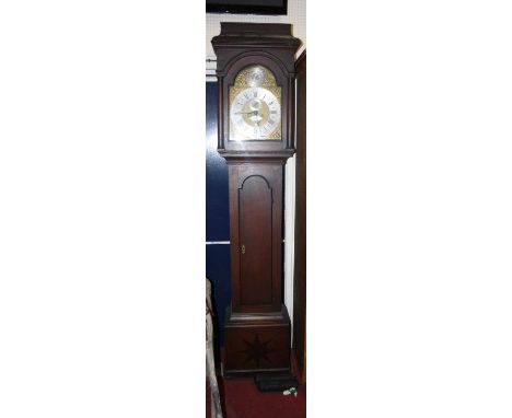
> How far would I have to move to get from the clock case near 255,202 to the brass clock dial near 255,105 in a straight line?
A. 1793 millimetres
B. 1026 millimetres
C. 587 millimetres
C.
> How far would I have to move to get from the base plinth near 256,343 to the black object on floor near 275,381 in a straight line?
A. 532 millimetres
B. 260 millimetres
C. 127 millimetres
B.
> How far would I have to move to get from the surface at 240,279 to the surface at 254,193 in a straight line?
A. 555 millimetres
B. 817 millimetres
A.
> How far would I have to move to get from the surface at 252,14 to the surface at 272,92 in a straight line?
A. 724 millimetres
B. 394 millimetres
A.
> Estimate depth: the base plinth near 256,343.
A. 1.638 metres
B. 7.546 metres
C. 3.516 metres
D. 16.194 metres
C.
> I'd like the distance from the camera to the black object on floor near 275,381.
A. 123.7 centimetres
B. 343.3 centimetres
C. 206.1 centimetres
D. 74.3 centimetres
B.
